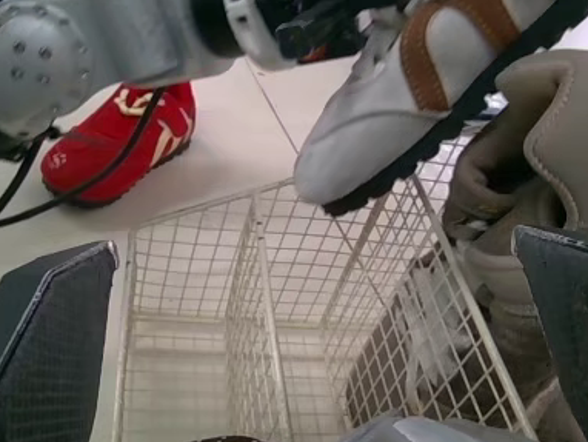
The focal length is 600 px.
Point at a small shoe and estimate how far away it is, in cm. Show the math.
Position in the image: (79, 157)
Edges: (98, 108), (145, 175)
Size in the image = √((145 - 98)² + (175 - 108)²) = 82 px
Actual size ≈ 6.9 cm
Distance = focal length · actual size / size in the image = 600 · 6.9 / 82 = 50.5 cm
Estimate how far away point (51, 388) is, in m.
0.07
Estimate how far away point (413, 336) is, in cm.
30.3
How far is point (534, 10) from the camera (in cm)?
19.5
